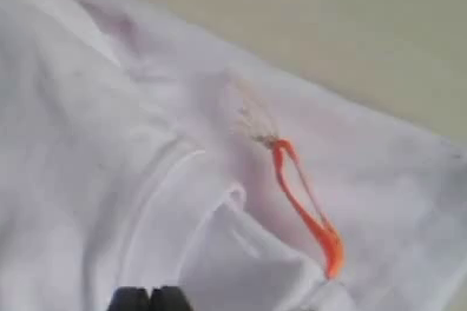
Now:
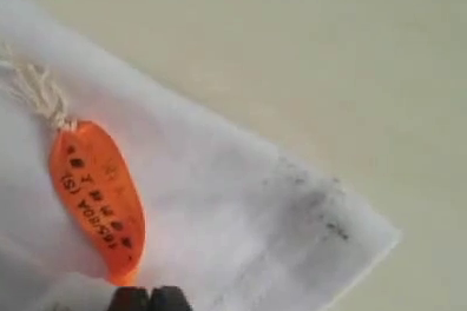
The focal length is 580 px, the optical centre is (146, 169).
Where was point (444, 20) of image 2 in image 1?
[373, 5]
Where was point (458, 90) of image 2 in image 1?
[382, 52]
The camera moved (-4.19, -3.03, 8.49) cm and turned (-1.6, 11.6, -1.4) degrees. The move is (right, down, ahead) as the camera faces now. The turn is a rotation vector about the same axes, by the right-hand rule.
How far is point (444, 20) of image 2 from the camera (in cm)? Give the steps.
In image 1: (373, 5)
Lens distortion: small
Corrected for the turn = (373, 5) rotated by (1.6, -11.6, 1.4) degrees = (251, 1)
Parallax in x = 251 - 444 = -193 px
Pixels from centre = 251 - 146 = 105 px
Depth = (focal length * move right - pixels from centre * move ahead) / parallax = (580 * (-4.19) - 105 * 8.49) / (-193) = (-2430.2 - 891.45) / (-193) = -3321.65 / (-193) = 17.2 cm
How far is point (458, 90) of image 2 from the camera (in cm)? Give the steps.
In image 1: (382, 52)
Lens distortion: small
Corrected for the turn = (382, 52) rotated by (1.6, -11.6, 1.4) degrees = (258, 46)
Parallax in x = 258 - 458 = -200 px
Pixels from centre = 258 - 146 = 112 px
Depth = (focal length * move right - pixels from centre * move ahead) / parallax = (580 * (-4.19) - 112 * 8.49) / (-200) = (-2430.2 - 950.88) / (-200) = -3381.08 / (-200) = 16.9 cm
